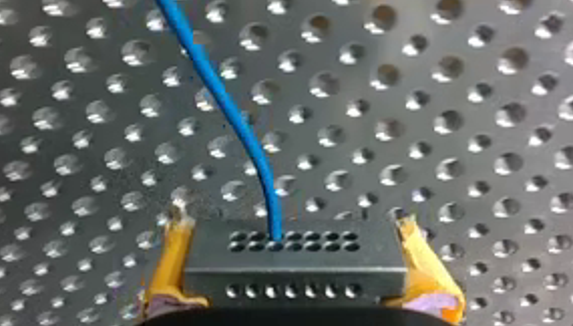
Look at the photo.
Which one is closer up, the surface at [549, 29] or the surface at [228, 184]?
the surface at [549, 29]
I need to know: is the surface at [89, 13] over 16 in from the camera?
no
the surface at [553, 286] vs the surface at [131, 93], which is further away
the surface at [553, 286]
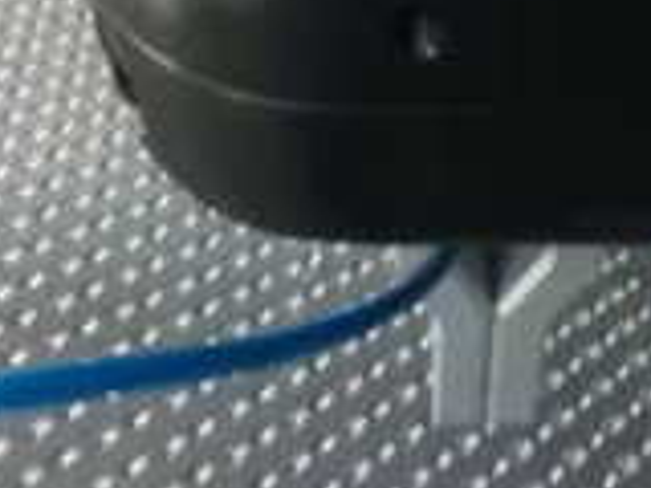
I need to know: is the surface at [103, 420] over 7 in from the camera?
yes
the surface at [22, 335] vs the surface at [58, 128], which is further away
the surface at [58, 128]
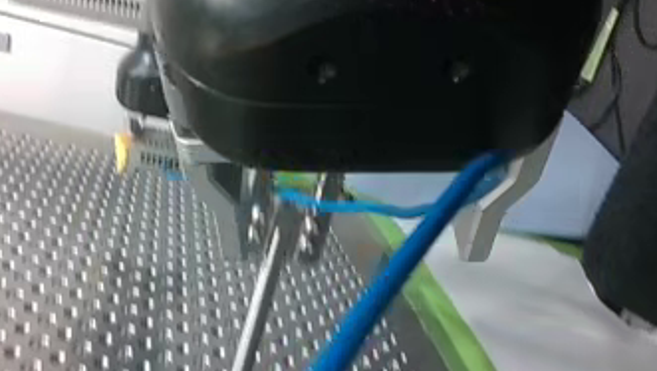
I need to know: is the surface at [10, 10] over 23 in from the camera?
yes
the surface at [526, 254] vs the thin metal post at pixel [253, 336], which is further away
the surface at [526, 254]
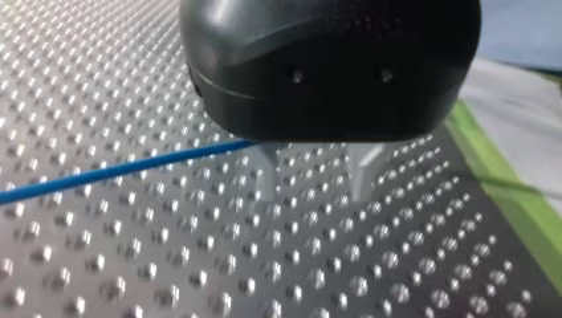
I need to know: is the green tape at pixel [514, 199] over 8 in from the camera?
yes
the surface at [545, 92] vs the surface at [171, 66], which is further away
the surface at [545, 92]
